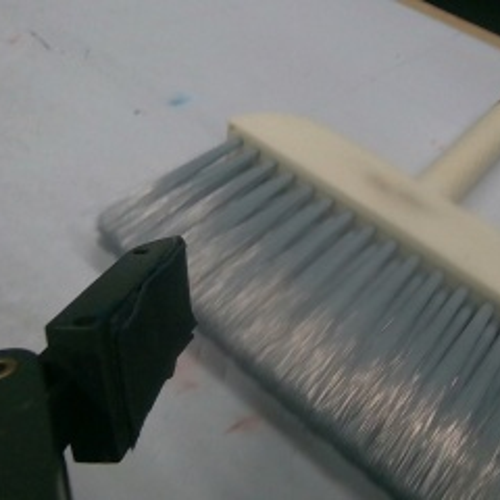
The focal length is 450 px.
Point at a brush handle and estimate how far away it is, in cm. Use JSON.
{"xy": [486, 140], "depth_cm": 22.6}
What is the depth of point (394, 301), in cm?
15.1
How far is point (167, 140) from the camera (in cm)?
20.5
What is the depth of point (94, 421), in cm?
6.8
